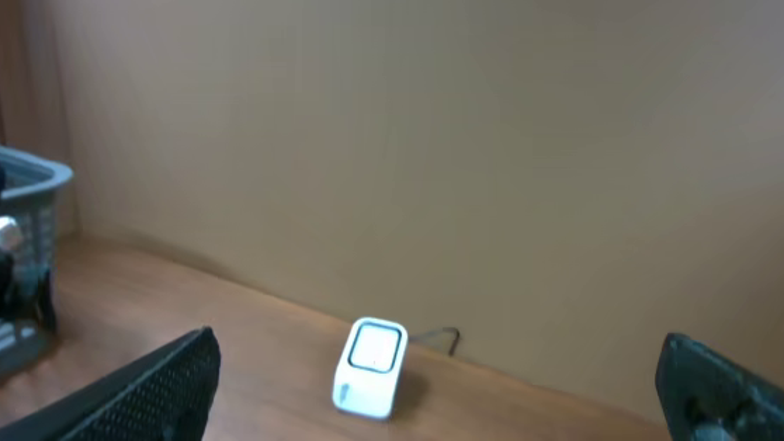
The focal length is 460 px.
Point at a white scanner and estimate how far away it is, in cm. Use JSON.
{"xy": [368, 368], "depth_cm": 67.7}
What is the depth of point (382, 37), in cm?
67.3
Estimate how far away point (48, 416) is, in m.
0.060
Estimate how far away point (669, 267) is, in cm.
64.7
